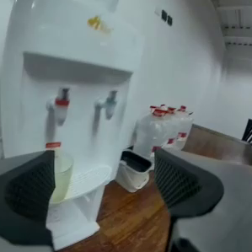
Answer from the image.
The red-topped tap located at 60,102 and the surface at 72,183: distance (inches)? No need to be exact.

~9 inches

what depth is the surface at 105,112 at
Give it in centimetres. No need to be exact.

~34 centimetres

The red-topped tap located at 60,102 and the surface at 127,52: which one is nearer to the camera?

the red-topped tap located at 60,102

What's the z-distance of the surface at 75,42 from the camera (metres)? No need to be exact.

~0.18 metres

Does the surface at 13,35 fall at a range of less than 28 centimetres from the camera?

yes

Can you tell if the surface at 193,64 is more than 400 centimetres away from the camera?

no

